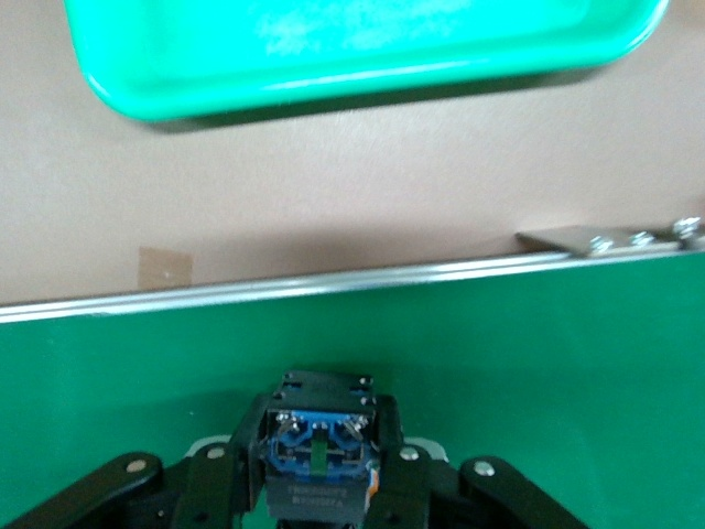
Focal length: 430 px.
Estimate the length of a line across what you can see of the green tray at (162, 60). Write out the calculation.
Real size ≈ 22.9 cm
Edges: (79, 60), (611, 60)
Size in the image = 611 - 79 = 532 px
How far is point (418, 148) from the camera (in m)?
0.21
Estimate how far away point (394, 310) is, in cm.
15.6
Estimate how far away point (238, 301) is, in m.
0.16
